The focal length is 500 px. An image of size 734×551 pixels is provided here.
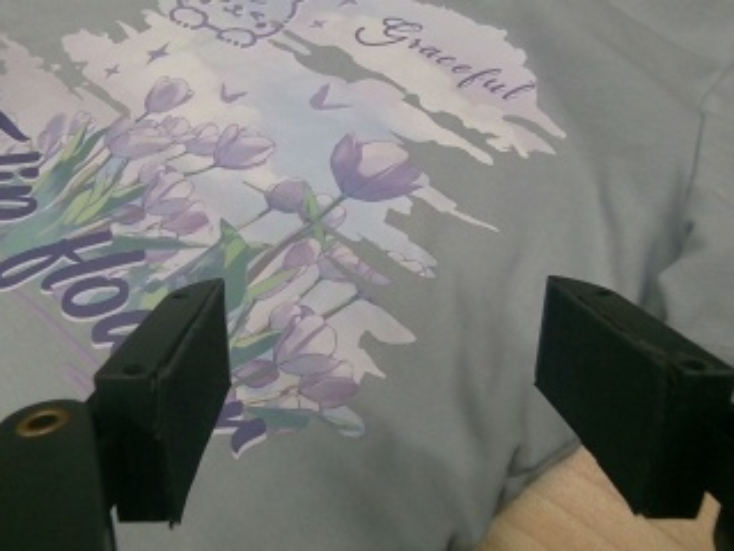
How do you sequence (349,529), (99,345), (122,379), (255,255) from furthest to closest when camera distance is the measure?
1. (255,255)
2. (99,345)
3. (349,529)
4. (122,379)

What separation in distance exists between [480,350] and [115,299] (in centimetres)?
11.9

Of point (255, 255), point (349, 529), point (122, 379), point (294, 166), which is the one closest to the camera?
point (122, 379)

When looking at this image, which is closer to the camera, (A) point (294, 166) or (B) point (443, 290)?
(B) point (443, 290)

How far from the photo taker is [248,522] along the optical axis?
129 millimetres

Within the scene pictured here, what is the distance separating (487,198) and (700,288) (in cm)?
7.8

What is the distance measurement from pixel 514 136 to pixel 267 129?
0.333ft

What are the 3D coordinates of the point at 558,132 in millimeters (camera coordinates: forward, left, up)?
(212, -79, 60)

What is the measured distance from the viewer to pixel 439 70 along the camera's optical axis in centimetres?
22.8

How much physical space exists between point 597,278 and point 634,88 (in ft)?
0.353

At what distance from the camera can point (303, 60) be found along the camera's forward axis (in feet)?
0.738

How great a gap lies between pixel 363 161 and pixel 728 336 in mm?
138

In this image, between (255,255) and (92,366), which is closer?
(92,366)

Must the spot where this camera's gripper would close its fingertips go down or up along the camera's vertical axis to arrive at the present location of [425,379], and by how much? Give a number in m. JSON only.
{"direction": "down", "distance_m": 0.025}

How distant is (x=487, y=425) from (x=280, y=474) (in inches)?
2.37

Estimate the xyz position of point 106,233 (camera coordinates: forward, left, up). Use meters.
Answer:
(0.172, 0.093, 0.015)

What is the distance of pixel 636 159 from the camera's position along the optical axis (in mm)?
206

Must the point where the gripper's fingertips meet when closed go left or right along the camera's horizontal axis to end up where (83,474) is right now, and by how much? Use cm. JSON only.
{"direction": "left", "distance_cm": 3.3}

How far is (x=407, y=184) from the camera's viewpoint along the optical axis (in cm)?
19.1

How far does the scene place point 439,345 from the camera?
0.158 metres

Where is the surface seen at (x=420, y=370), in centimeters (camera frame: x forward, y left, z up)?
(15.4, -1.6, -2.9)

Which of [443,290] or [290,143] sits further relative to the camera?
[290,143]

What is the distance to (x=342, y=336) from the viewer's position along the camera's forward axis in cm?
15.7

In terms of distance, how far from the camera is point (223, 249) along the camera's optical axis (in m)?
0.171

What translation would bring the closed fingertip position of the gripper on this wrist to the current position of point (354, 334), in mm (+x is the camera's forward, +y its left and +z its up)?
(45, 6, -12)

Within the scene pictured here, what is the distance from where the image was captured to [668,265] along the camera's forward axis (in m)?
0.182

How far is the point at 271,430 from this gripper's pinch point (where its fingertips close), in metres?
0.055
